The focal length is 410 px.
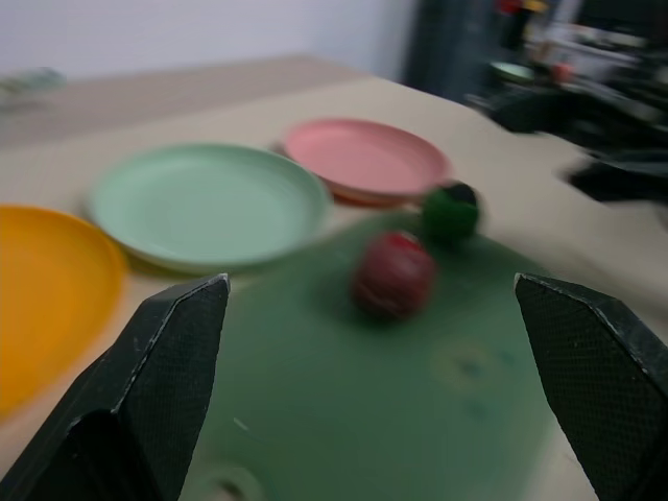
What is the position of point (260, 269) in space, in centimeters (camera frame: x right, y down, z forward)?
(-5.4, 1.2, 30.4)

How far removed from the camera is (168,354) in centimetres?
6.9

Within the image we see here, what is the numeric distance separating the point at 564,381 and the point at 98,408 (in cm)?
8.2

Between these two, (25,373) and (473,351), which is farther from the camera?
(473,351)

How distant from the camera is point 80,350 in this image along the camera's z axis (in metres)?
0.221

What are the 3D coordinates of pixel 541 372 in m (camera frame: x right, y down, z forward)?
(0.046, 0.026, 0.090)

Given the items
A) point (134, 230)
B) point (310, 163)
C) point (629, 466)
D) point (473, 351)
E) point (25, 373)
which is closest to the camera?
point (629, 466)

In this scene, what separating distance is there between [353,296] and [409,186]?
22.3 cm

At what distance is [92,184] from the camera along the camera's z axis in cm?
37.0

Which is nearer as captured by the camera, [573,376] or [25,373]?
[573,376]

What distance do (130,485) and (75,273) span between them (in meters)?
0.252

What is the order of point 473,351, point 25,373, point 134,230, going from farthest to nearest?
point 134,230, point 473,351, point 25,373

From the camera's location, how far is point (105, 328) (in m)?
0.239

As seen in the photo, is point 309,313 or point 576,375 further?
point 309,313

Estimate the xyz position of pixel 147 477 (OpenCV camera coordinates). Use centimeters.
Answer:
(-2.8, 3.4, 6.2)

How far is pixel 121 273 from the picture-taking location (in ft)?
0.859

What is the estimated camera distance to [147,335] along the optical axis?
0.066 meters

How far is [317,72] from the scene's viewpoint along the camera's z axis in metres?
0.804

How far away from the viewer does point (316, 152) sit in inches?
18.71

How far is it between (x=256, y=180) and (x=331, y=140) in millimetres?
148

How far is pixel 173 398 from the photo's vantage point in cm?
7.0

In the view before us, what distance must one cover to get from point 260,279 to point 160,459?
233 millimetres

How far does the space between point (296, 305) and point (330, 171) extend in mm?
209
